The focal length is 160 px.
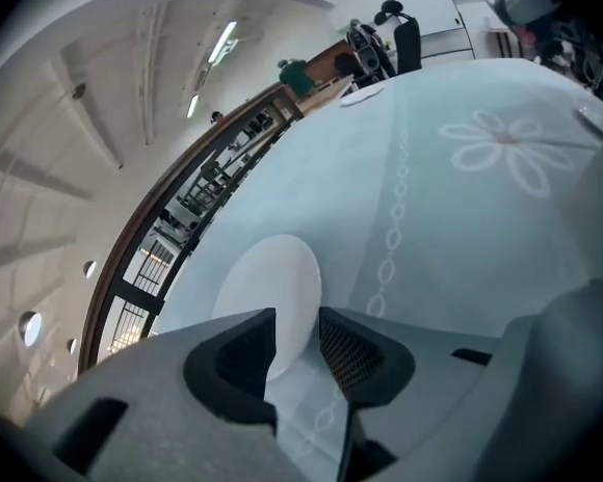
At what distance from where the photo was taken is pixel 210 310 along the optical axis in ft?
0.681

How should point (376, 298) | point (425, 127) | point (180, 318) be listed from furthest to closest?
point (180, 318), point (425, 127), point (376, 298)

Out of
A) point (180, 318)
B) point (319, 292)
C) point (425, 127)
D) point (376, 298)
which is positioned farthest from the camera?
point (180, 318)

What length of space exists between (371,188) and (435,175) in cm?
6.6

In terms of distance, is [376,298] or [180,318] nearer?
[376,298]

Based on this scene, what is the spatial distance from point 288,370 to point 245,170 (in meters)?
0.771

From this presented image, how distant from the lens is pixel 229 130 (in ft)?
1.860

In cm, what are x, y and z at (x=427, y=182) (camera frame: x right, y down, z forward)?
(11.9, -5.3, 11.9)

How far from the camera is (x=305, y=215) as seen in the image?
19.8 centimetres

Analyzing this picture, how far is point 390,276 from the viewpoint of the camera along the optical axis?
103mm

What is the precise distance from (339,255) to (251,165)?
73.8 cm

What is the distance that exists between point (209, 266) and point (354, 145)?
1.160 feet

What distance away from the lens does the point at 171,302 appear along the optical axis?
341 mm

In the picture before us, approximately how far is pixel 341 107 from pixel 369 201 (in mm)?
473

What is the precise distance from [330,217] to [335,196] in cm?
3.2

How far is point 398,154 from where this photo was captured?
0.521ft

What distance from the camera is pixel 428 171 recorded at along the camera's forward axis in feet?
0.402

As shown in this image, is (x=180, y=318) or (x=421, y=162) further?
(x=180, y=318)

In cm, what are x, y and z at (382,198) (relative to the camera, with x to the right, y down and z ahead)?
(7.9, -4.1, 14.1)

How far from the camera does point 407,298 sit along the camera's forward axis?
8.9cm

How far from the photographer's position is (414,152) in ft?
0.477

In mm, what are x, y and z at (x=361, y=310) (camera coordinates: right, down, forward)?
(42, 49, 103)

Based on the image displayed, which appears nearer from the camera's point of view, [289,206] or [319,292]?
[319,292]
